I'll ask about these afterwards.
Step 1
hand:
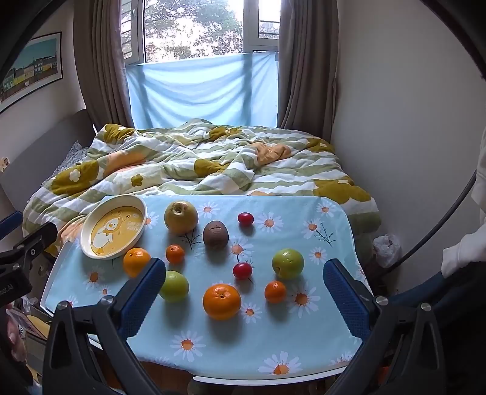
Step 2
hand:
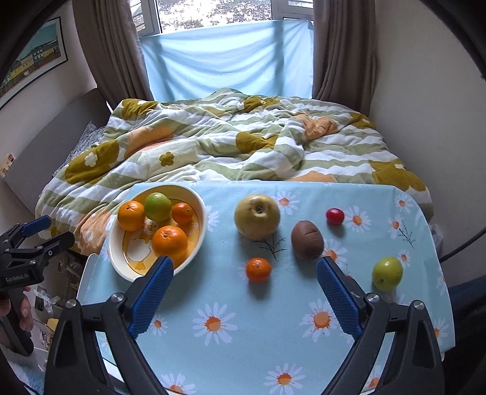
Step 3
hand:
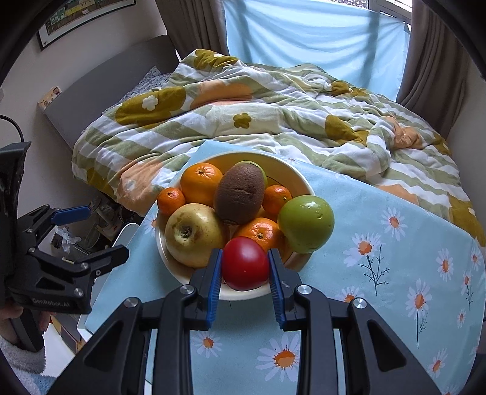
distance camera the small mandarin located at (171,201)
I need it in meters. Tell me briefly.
Roughly 0.210 m.

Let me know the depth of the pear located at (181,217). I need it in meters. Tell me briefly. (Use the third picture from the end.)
Roughly 0.353 m from the viewpoint.

